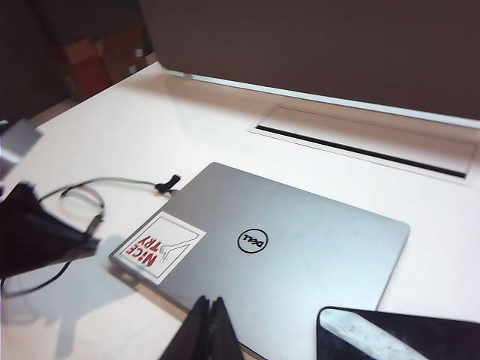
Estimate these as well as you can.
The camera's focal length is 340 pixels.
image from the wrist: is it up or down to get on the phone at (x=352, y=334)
down
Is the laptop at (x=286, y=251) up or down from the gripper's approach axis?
down
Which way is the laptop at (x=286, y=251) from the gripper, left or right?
right
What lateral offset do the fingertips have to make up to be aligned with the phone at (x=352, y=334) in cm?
right 10.9
